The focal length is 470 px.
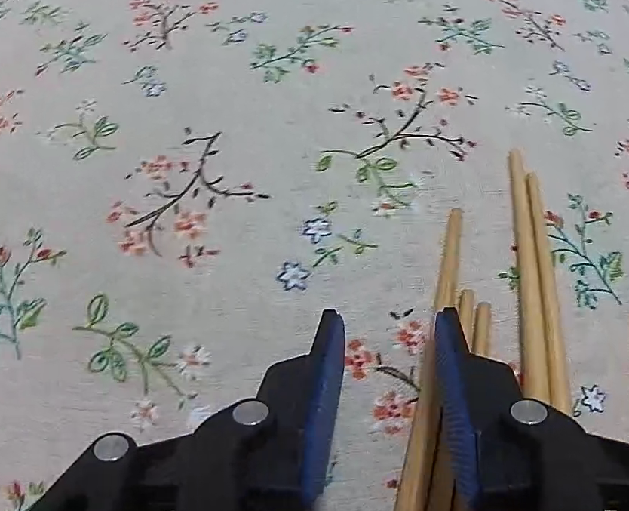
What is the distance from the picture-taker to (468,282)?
0.140 m

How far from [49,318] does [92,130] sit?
7.9 centimetres

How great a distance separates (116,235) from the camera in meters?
0.146

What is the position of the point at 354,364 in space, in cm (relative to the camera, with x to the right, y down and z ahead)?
(1.1, 3.1, 12.8)

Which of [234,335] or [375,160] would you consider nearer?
[234,335]

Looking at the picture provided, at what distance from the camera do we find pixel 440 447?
0.378 feet

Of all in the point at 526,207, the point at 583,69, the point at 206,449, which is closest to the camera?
the point at 206,449

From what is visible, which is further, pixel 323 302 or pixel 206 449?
pixel 323 302

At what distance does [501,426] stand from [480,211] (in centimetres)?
9.3

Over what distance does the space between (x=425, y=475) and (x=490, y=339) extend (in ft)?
0.149

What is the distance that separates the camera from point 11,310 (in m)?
0.131

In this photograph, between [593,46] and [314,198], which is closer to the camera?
[314,198]

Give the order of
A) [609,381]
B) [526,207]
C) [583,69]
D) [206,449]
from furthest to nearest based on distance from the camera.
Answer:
1. [583,69]
2. [526,207]
3. [609,381]
4. [206,449]

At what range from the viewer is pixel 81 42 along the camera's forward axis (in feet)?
0.648

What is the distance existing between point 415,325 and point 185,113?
118 millimetres

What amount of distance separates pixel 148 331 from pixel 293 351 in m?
0.043

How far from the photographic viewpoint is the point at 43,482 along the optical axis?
0.349 feet

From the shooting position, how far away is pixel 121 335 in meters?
0.130

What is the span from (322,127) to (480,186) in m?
0.063

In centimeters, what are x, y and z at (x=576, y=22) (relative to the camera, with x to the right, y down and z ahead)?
(15.3, -13.9, 21.9)

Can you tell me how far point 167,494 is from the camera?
7.3 centimetres

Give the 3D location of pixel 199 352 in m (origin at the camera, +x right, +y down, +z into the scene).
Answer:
(-0.033, 0.028, 0.129)

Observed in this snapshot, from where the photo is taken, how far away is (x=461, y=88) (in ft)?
0.602
